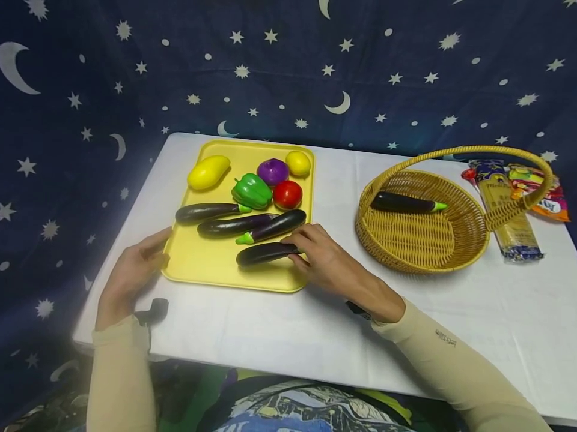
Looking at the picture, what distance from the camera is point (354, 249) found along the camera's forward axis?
0.618 metres

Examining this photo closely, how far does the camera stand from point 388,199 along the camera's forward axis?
63.7cm

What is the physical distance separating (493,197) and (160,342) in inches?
31.46

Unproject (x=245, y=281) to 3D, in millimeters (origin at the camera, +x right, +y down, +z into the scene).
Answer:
(-87, 147, 560)

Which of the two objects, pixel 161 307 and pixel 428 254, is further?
pixel 428 254

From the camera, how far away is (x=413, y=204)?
0.655m

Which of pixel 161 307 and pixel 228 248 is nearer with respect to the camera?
pixel 161 307

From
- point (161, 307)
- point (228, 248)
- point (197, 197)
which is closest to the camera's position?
point (161, 307)

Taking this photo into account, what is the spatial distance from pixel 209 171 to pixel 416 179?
483 mm

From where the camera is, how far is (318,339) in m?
0.514

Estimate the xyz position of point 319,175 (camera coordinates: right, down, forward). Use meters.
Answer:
(0.078, -0.117, 0.723)

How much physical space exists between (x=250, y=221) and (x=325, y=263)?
244mm

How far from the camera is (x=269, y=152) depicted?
732mm

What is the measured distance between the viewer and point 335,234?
0.631 m

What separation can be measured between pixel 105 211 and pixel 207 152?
0.299 m

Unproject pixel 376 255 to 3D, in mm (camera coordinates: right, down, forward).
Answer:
(181, 91, 596)

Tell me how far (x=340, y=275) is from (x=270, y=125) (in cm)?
53.6

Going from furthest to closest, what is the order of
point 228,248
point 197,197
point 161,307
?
point 197,197 > point 228,248 > point 161,307

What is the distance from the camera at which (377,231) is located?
646 mm

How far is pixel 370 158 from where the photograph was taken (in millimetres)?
779

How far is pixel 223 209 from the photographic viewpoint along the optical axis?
618mm

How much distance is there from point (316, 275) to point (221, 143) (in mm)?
489
